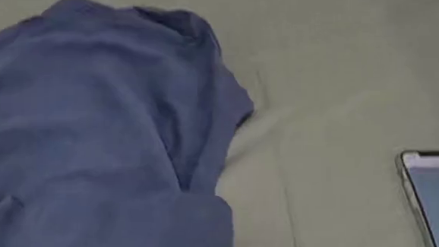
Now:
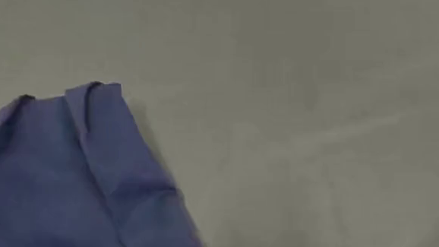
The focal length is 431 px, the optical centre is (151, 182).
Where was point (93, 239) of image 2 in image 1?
[120, 95]
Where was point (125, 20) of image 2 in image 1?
hidden
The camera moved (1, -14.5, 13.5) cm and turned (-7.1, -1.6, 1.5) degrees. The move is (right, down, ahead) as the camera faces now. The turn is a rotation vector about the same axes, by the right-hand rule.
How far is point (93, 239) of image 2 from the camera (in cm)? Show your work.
Same point in image 1: (120, 95)
Lens distortion: small
Without the rotation = (120, 95) rotated by (7.1, 1.6, -1.5) degrees = (128, 39)
Parallax in y = 39 - 239 = -200 px
Pixels from centre = 39 - 182 = -143 px
Depth = (focal length × move down - pixels from centre × move ahead) / parallax = (431 × (-14.5) - (-143) × 13.5) / (-200) = (-6249.5 - (-1930.5)) / (-200) = -4319 / (-200) = 21.6 cm
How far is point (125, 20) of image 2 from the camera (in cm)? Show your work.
Same point in image 1: hidden, so can't triangulate
Estimated depth ≈ 37.9 cm
